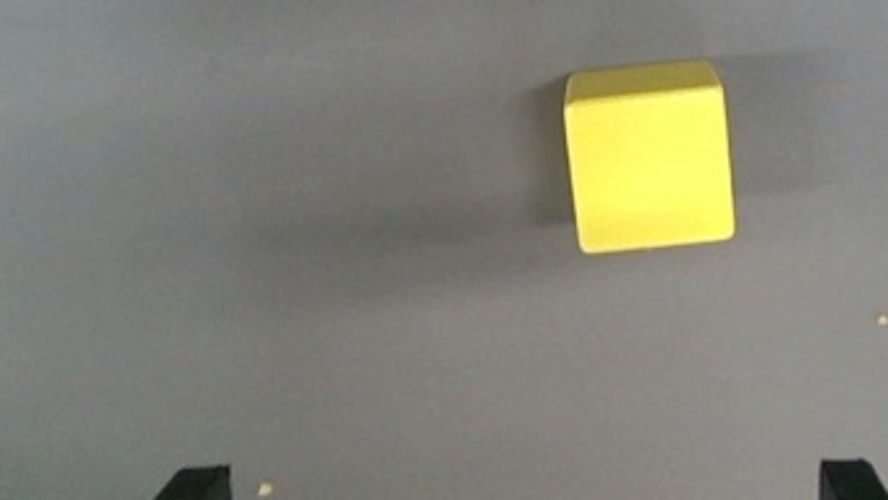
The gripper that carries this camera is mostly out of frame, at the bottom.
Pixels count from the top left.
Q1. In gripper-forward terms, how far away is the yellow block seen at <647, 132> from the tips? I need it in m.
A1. Something like 0.147 m.

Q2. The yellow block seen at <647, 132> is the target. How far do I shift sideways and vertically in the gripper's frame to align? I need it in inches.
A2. Shift 1.1 in to the right and 1.5 in up.

